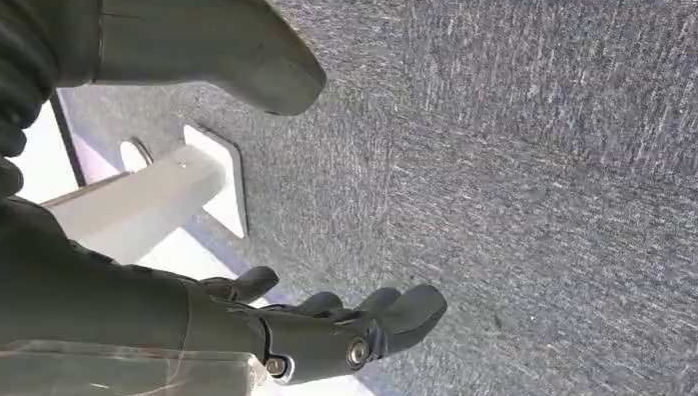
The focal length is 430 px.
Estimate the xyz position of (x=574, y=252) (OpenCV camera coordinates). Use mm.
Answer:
(334, 80, 663)

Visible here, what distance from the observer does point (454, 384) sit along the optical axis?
0.985 m

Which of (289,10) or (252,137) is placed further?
(252,137)

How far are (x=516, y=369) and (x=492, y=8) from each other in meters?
0.646

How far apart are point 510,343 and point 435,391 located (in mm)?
307

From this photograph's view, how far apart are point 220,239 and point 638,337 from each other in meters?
1.181

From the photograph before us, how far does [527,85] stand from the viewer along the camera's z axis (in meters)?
0.593

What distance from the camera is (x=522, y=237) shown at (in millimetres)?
709

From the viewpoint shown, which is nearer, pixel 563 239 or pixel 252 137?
pixel 563 239

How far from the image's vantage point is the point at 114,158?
183.6 cm

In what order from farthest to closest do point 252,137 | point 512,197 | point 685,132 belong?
point 252,137 > point 512,197 > point 685,132

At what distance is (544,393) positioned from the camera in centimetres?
82.4

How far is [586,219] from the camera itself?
62.8 centimetres

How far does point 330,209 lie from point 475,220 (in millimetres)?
360

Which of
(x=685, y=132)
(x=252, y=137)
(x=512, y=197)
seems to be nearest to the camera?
(x=685, y=132)

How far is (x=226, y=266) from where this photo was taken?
1534mm

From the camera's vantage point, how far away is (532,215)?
0.680 m

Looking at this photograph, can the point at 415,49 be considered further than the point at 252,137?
No

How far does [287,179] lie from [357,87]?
1.170 ft

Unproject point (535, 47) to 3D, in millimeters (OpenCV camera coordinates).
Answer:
(240, -194, 565)

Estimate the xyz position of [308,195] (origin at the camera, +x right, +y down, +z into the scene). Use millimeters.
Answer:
(-100, -6, 1034)

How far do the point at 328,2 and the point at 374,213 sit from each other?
0.418 metres

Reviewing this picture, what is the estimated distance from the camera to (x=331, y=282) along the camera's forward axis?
113.5 centimetres
